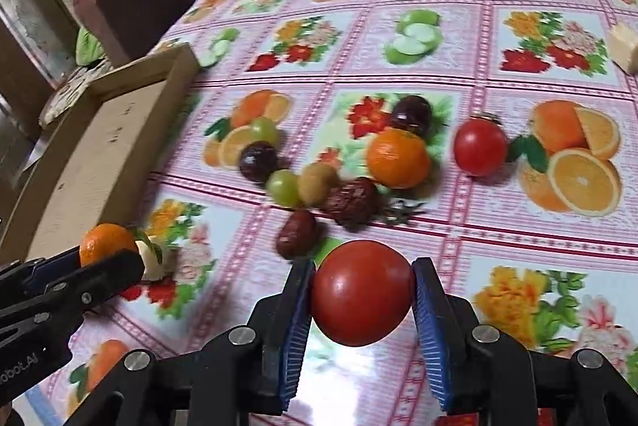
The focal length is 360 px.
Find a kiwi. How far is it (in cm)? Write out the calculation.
Position in the image: (319, 182)
Edges: (302, 200), (329, 164)
Span in the image = sqrt((329 - 302)^2 + (200 - 164)^2) = 45 px
Physical span: about 2.6 cm
Distance from the camera = focal length * physical span / span in the image = 360 * 2.6 / 45 = 20.8 cm
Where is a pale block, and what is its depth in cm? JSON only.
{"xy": [628, 51], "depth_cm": 20.2}
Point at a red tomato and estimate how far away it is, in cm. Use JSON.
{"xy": [361, 293], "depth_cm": 9.9}
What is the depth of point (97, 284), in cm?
12.5
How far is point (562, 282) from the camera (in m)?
0.15
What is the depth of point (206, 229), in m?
0.23
